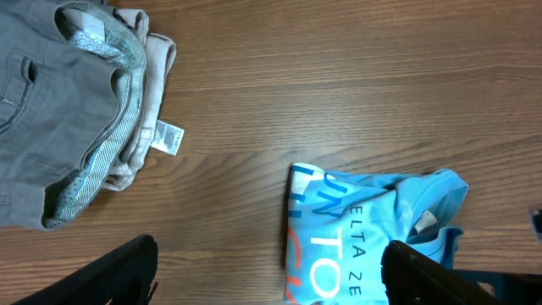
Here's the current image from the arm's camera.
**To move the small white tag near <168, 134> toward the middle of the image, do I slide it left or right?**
right

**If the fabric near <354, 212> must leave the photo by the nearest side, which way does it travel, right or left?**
right

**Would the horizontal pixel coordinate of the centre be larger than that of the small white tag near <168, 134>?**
yes

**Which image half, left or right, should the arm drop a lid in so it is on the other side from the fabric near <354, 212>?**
left

